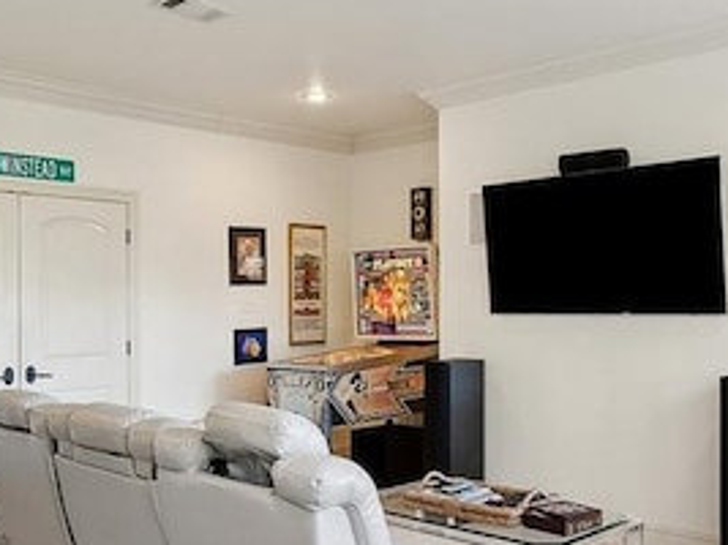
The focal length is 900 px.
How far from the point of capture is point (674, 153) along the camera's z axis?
4771 millimetres

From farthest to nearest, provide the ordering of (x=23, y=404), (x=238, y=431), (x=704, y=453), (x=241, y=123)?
1. (x=241, y=123)
2. (x=704, y=453)
3. (x=23, y=404)
4. (x=238, y=431)

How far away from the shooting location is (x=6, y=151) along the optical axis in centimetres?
518

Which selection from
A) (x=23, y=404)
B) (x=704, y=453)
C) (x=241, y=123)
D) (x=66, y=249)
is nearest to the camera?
(x=23, y=404)

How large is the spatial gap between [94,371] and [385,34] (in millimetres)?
2773

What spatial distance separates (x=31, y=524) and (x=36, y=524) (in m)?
0.05

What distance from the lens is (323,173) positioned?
710 cm

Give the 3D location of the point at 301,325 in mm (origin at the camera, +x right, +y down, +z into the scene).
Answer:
(-497, 413, 6847)

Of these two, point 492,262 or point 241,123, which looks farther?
point 241,123

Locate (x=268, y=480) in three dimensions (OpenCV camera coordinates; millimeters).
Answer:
(-246, 529, 2235)

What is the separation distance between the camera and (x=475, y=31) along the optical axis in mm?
4564

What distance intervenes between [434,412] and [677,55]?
7.52ft

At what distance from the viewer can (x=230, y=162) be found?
6422 mm

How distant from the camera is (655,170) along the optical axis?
15.5 ft

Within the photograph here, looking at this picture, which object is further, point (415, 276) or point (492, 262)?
point (415, 276)

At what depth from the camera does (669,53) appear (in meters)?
4.76

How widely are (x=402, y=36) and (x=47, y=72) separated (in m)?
2.07

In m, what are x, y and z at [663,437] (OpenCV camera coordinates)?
(1.54, 0.86, 4.77)

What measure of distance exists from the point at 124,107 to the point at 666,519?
13.2 feet

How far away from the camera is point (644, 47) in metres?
4.78

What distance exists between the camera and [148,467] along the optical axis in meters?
2.44

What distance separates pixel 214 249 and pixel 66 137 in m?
1.31

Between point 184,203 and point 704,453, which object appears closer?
point 704,453
